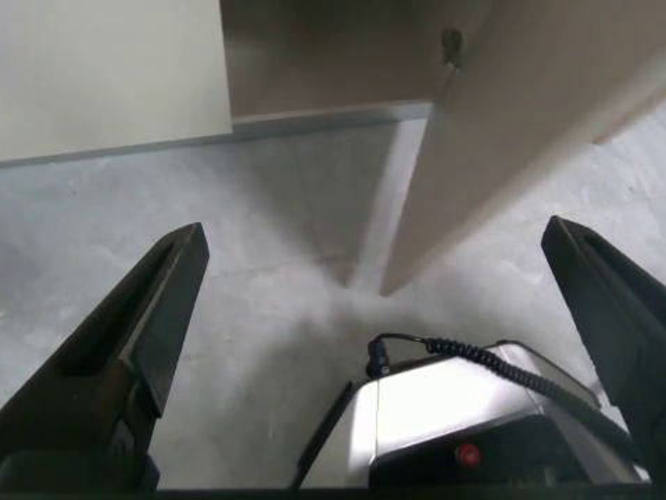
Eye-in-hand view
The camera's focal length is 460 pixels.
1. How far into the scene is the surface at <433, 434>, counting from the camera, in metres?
0.537
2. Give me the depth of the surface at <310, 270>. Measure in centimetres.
81.5
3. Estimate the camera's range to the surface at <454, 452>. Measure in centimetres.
53.5
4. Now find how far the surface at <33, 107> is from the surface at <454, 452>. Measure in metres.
0.672
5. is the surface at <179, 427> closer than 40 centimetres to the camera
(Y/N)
N
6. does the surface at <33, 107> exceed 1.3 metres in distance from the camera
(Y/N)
N
